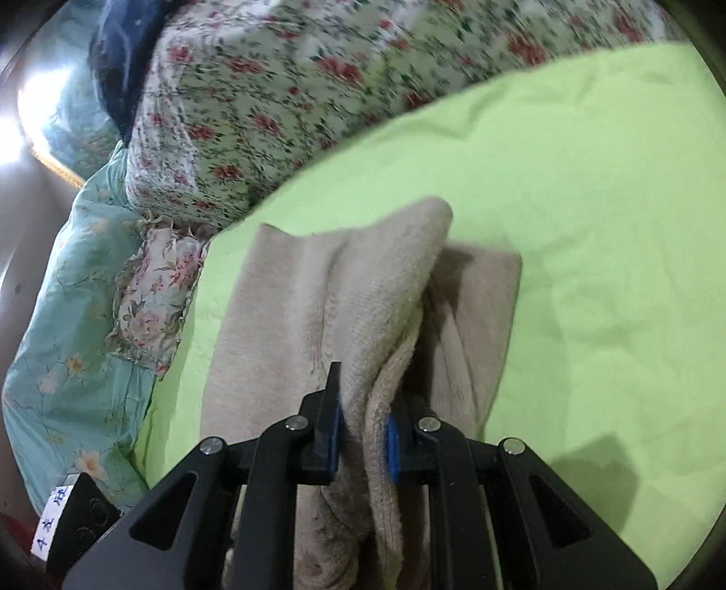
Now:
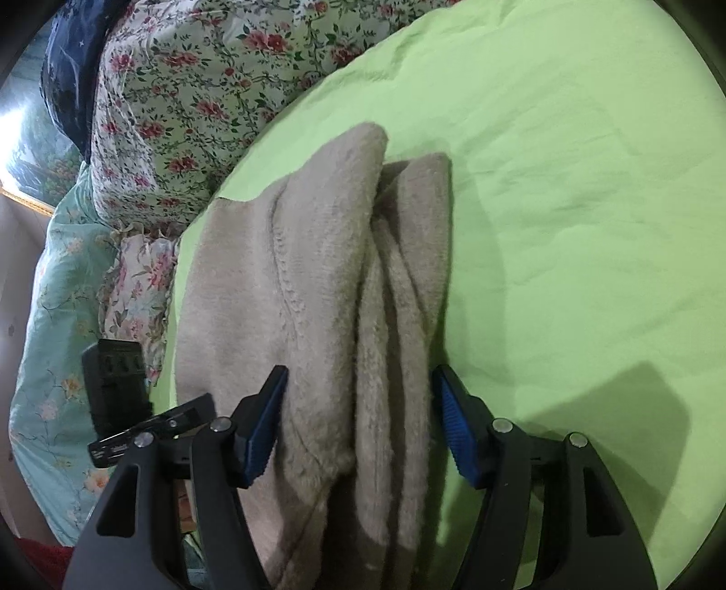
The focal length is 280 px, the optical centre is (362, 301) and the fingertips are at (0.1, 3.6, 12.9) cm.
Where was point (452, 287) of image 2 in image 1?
[503, 383]
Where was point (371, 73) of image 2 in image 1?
[442, 128]
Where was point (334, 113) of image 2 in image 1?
[398, 162]
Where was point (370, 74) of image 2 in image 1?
[442, 129]
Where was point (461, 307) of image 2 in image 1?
[509, 403]
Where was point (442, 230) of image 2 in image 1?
[504, 330]
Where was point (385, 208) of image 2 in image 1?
[450, 293]
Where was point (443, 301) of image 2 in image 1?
[494, 394]
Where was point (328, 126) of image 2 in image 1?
[390, 174]
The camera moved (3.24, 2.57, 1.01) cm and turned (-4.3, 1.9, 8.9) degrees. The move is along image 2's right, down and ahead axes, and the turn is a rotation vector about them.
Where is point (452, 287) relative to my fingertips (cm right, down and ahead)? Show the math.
In image 1: (503, 383)
Lens distortion: too large to triangulate
Depth by eye: about 11.5 cm
Right of the camera = (x - centre x) * depth / focal length = (452 - 362) * 11.5 / 280 = 3.7 cm
Down from the camera = (y - centre y) * depth / focal length = (287 - 301) * 11.5 / 280 = -0.6 cm
From the fingertips = (right, down, depth) - fingertips = (3.7, -0.6, 11.5) - (0.1, 3.6, 12.9) = (3.6, -4.2, -1.4) cm
If I closed now, would that point be between the fingertips? no
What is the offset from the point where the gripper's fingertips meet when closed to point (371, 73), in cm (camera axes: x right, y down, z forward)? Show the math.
In image 1: (442, 128)
Lens distortion: too large to triangulate
Depth by eye: about 19.7 cm
Right of the camera: about 0.9 cm
Down from the camera: about -21.2 cm
From the fingertips = (right, down, depth) - fingertips = (0.9, -21.2, 19.7) - (0.1, 3.6, 12.9) = (0.8, -24.8, 6.8) cm
If I closed now, would that point be between the fingertips? no
